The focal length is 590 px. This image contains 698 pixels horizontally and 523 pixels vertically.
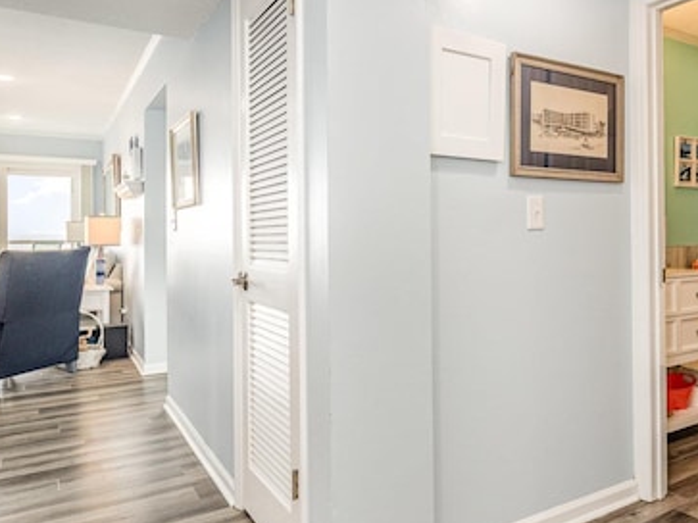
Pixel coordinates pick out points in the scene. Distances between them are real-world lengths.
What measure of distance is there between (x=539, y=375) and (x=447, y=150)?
2.94 ft

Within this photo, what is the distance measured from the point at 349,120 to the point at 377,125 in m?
0.09

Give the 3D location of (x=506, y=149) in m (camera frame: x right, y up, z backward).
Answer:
(0.55, 0.39, -1.96)

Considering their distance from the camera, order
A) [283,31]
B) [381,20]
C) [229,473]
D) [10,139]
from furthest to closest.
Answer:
[10,139]
[229,473]
[283,31]
[381,20]

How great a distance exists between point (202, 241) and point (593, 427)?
6.68ft

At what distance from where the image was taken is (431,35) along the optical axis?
1.80 meters

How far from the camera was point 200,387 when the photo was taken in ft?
10.4

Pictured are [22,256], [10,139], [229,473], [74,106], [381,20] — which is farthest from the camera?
[10,139]

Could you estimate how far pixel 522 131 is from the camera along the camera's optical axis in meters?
1.98

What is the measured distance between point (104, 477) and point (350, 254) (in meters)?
2.00

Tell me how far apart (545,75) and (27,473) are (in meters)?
2.95

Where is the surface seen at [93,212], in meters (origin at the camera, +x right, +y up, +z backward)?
(-3.21, 0.65, -8.14)

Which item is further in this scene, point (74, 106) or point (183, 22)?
point (74, 106)

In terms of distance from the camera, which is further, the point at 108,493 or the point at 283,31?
the point at 108,493

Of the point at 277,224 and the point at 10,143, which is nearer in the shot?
the point at 277,224

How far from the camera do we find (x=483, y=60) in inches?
75.5

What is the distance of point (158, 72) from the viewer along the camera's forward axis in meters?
4.11

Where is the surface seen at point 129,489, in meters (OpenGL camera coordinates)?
(-0.94, -1.00, -2.80)

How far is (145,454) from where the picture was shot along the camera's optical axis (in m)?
3.24

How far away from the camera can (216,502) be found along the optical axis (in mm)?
2617

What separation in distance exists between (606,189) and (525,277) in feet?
1.83

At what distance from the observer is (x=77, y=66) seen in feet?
15.8

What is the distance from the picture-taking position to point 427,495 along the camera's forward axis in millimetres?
1783
